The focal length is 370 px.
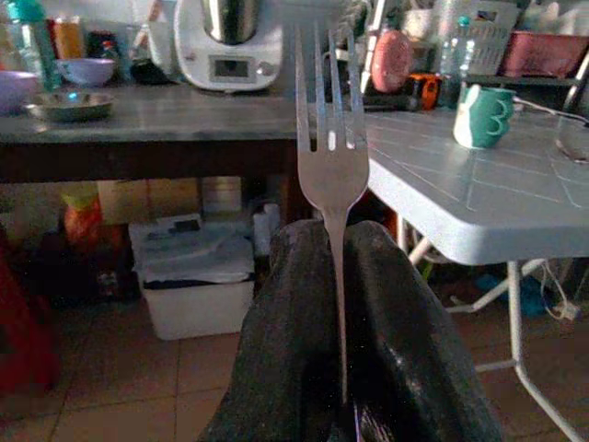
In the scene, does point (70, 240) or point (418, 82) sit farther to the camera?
point (70, 240)

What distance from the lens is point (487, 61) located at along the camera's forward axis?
105.8 cm

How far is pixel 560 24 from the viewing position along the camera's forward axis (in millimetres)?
1103

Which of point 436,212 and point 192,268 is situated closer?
point 436,212

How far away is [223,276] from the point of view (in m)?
1.040

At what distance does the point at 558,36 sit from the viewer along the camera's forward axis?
104.6 cm

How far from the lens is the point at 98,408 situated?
91.3cm

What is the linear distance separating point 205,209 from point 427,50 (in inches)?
32.38

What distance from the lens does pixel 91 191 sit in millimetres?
1144

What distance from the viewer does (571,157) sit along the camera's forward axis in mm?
567

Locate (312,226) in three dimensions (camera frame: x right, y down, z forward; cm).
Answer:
(0.5, 0.2, 9.1)

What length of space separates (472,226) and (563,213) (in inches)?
4.25

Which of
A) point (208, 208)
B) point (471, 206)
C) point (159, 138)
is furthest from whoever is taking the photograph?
point (208, 208)

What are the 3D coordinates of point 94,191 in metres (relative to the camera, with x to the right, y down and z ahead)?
(-0.625, -0.078, 1.147)

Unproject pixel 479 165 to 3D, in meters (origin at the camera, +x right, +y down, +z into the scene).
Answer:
(0.260, -0.072, 0.513)

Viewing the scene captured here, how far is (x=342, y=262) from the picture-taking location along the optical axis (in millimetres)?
84

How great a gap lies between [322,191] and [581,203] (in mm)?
416

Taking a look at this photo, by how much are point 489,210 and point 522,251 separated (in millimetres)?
50

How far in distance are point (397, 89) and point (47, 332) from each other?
1.189 metres

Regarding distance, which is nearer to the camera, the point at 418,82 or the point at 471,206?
the point at 471,206

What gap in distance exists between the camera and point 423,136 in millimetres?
658

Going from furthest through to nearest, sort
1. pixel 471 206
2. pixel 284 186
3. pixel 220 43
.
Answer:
pixel 220 43
pixel 284 186
pixel 471 206

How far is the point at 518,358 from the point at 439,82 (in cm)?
73.3
